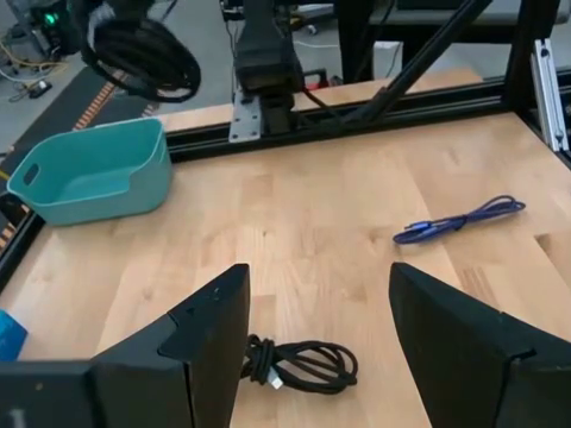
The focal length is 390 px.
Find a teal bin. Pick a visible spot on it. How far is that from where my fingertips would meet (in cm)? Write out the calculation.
Where the fingertips would meet: at (319, 285), depth ~ 11.0 cm
Teal bin: at (92, 176), depth ~ 62.2 cm
Ahead = object depth - fingertip depth = 62.2 - 11.0 = 51.2 cm
Right of the fingertips ~ -32.1 cm
Down from the fingertips ~ -8.6 cm
Straight-line distance = sqrt(ahead**2 + right**2 + down**2) = sqrt(51.2**2 + (-32.1)**2 + (-8.6)**2) = 61.0 cm
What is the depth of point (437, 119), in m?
0.583
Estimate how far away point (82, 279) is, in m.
0.467
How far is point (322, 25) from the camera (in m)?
3.291
